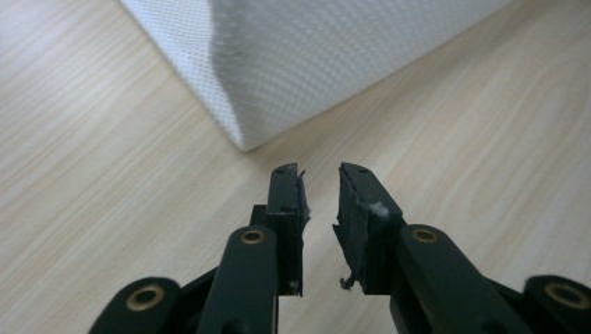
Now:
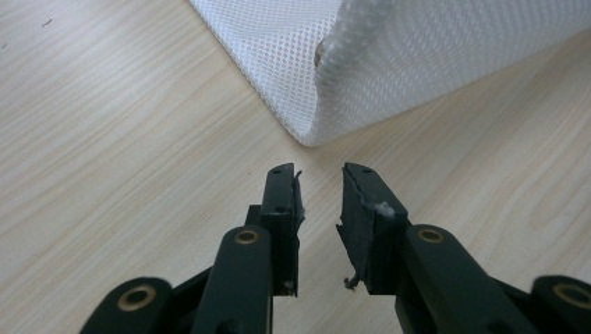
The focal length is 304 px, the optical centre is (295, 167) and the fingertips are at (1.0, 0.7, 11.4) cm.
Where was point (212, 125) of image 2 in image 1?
[156, 139]
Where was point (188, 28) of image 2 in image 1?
[131, 39]
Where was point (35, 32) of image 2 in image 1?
out of view
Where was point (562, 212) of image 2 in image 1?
[500, 197]
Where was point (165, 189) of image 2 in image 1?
[109, 208]
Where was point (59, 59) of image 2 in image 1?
[10, 68]
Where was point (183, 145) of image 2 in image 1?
[128, 161]
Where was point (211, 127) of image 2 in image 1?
[155, 140]
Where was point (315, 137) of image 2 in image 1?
[246, 139]
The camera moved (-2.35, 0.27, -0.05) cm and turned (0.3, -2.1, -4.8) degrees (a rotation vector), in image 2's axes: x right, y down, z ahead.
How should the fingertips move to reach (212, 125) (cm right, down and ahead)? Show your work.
Match in image 1: (156, 139)
Lens distortion: small
With the camera's turn undone = (156, 139) rotated by (-0.3, 2.1, 4.8) degrees = (172, 130)
Disparity in x = 172 - 212 = -40 px
Pixels from centre = 172 - 295 = -123 px
Depth = (focal length * move right - pixels from centre * move ahead) / disparity = (304 * (-2.35) - (-123) * (-0.05)) / (-40) = (-714.4 - 6.15) / (-40) = -720.55 / (-40) = 18.0 cm
Right of the camera = (x - centre x) * depth / focal length = (212 - 295) * 18.0 / 304 = -4.9 cm
Down from the camera = (y - centre y) * depth / focal length = (125 - 167) * 18.0 / 304 = -2.5 cm
Offset = (right, down, depth) - fingertips = (-4.9, -2.5, 18.0) - (1.0, 0.7, 11.4) = (-5.9, -3.2, 6.6) cm
Between the fingers? no
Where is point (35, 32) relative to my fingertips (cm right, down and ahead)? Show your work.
Match in image 1: out of view, so can't triangulate
Depth by eye ~ 22.3 cm
Right of the camera ~ -19.3 cm
Down from the camera ~ -10.0 cm
Offset = (right, down, depth) - fingertips = (-19.3, -10.0, 22.3) - (1.0, 0.7, 11.4) = (-20.3, -10.7, 10.9) cm
Between the fingers? no
